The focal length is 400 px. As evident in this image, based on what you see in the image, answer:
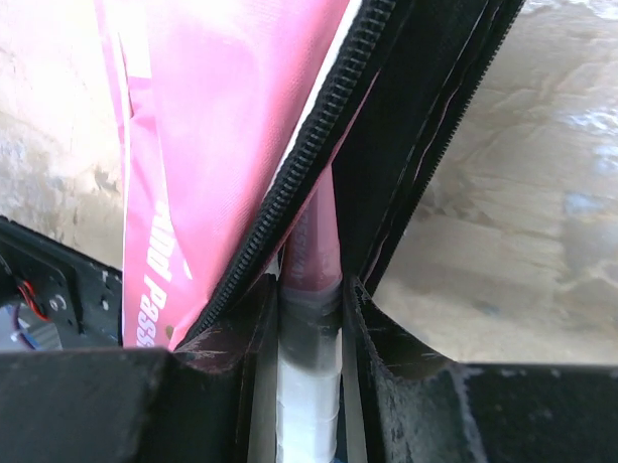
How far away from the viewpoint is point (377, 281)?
18.0 cm

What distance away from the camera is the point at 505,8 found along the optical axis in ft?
0.392

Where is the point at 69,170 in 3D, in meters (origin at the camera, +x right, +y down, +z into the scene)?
(-0.167, -0.042, 0.277)

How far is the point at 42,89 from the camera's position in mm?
258

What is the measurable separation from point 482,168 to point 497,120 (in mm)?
17

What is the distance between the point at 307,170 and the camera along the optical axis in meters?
0.091

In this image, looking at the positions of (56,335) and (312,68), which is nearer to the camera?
(312,68)

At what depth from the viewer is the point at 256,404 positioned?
0.079 m

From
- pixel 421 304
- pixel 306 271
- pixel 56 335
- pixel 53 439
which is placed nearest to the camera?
pixel 53 439

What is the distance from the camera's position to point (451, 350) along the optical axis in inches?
6.94

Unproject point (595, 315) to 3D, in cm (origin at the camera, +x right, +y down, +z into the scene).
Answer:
(10.4, 3.1, 14.0)

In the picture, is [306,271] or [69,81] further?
[69,81]

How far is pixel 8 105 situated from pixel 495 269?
1.096ft

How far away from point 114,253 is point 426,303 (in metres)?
0.224

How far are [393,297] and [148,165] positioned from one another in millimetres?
130

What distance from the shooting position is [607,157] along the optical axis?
12.1 centimetres

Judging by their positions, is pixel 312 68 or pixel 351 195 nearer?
pixel 312 68

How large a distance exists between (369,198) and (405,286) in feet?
0.143

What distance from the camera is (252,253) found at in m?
0.102

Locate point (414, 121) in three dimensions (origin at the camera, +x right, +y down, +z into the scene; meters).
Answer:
(0.039, -0.040, 0.144)

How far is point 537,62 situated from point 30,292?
1.319ft

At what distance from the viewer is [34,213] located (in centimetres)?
32.5

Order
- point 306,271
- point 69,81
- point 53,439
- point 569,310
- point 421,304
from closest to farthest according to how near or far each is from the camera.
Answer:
point 53,439
point 306,271
point 569,310
point 421,304
point 69,81
